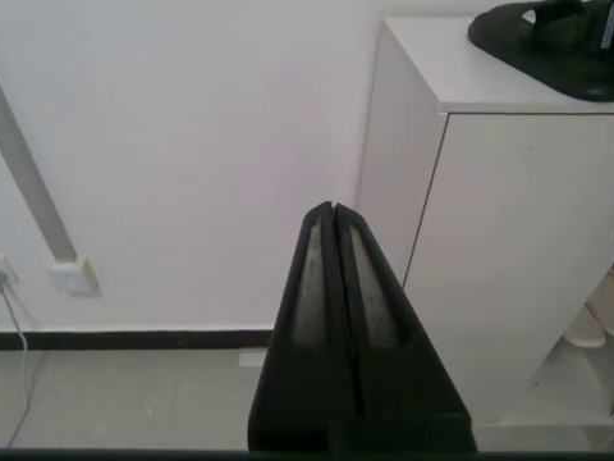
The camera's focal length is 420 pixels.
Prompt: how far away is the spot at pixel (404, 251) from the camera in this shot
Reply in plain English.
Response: Approximately 0.516 metres.

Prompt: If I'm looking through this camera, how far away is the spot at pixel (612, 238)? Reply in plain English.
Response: Depth: 0.513 metres.

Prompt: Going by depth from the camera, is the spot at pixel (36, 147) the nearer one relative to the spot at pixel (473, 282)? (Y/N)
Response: N

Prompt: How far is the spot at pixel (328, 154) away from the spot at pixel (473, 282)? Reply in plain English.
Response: The distance is about 0.346 metres.

